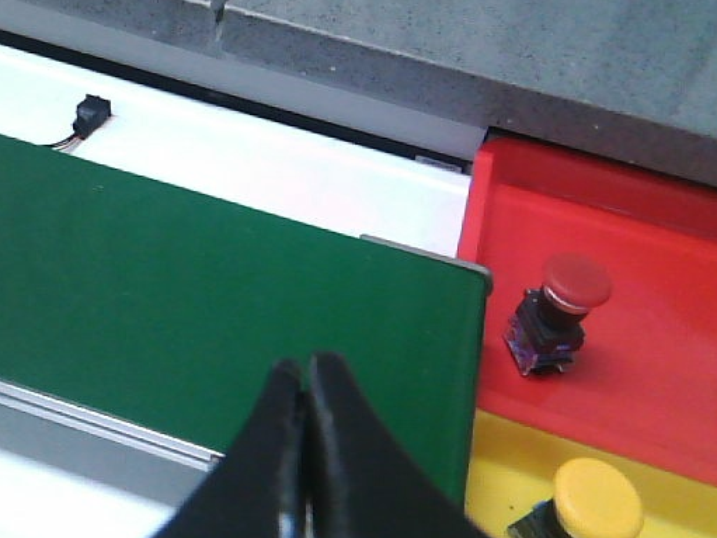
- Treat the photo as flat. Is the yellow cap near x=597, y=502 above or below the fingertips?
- below
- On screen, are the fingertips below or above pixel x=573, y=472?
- above
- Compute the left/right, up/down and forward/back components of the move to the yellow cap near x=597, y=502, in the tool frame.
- right 121 millimetres, down 144 millimetres, forward 139 millimetres
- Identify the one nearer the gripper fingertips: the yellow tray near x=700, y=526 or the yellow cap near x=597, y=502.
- the yellow cap
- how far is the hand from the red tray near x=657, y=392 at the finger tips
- 388 millimetres
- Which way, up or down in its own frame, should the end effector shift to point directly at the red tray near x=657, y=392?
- down
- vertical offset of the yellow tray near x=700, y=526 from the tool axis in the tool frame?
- down 208 millimetres
